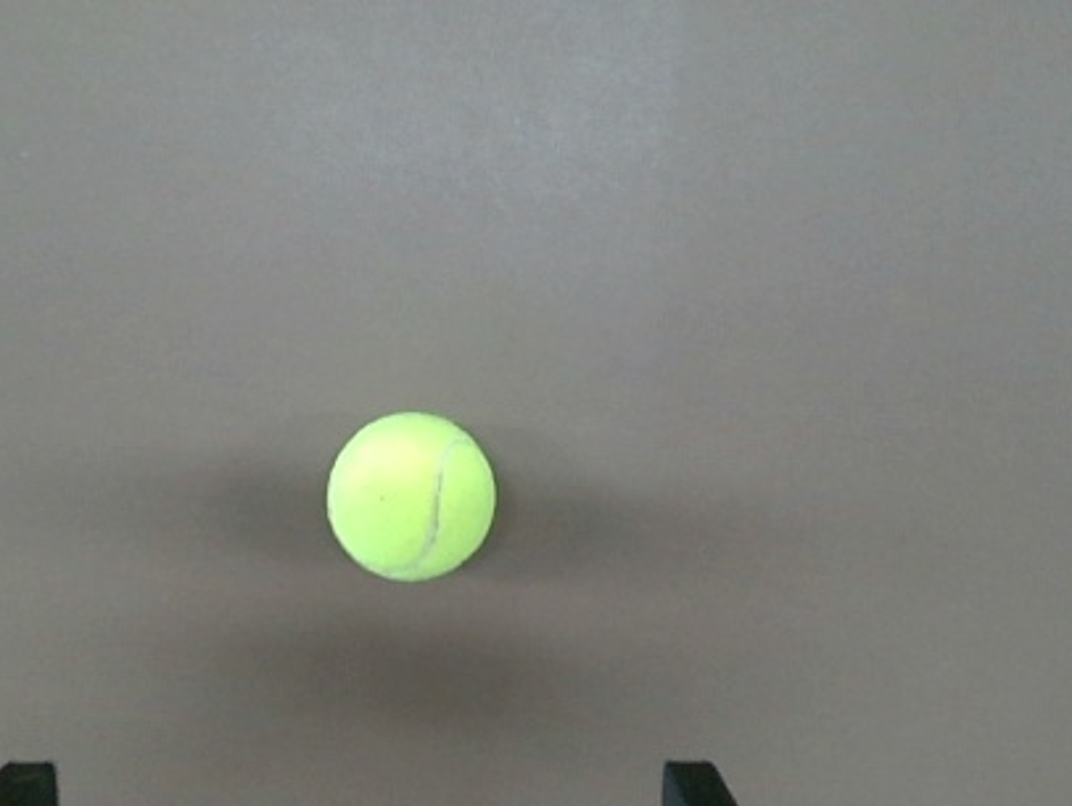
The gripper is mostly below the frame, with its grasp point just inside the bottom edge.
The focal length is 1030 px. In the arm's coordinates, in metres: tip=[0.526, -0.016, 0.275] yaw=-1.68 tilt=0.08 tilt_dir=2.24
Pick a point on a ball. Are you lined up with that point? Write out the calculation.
Ball: pixel (413, 495)
Where the gripper would land: (433, 474)
Error right in the picture ≈ -0.007 m
Error up in the picture ≈ -0.008 m
Picture right, in the arm's axes = (cos(yaw), sin(yaw)) = (cos(-1.68), sin(-1.68)) = (-0.109, -0.994)
Picture up, in the arm's axes = (-sin(yaw), cos(yaw)) = (0.994, -0.109)
Move = error right * picture right + error up * picture up = -0.007 * (-0.109, -0.994) + (-0.008) * (0.994, -0.109) = (-0.007, 0.008) m
Goal = tip + move = (0.526, -0.016) + (-0.007, 0.008) = (0.519, -0.008) m
Length of the move = sqrt((-0.007)^2 + 0.008^2) = 0.011 m
Lined up (within 0.02 m)? 0.011 < 0.02, so yes
